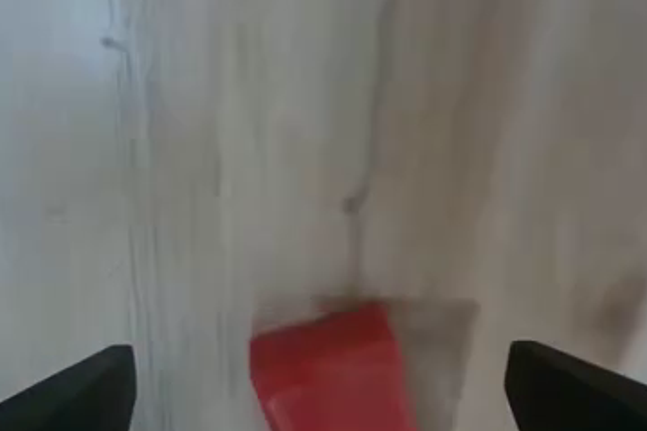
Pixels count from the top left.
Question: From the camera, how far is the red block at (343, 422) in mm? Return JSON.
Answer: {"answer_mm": 135}

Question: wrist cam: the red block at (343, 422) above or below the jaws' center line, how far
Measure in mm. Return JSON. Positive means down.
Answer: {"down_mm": 25}

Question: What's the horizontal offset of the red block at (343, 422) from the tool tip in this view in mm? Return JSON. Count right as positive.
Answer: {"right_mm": 5}

